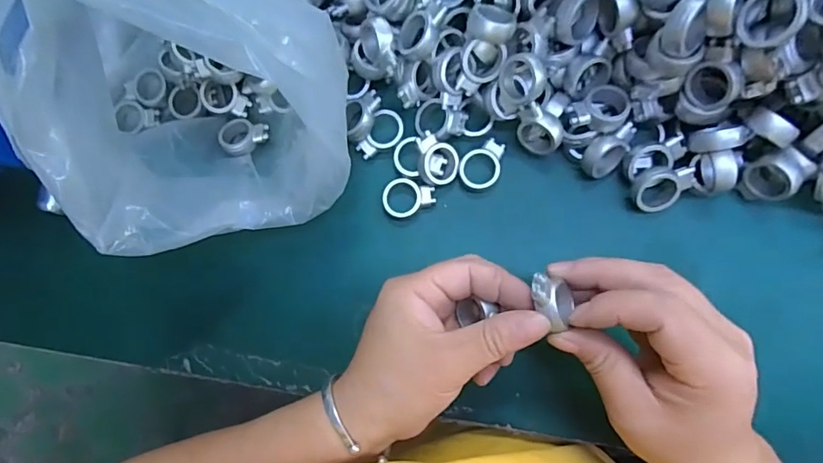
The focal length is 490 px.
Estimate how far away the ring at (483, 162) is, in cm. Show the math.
Endpoints: (486, 140), (486, 190)
True size ≈ 3.2 cm
Size in pixels = 190 − 140 = 50 px
Distance = focal length × true size ÷ size in pixels = 490 × 3.2 ÷ 50 = 31.4 cm
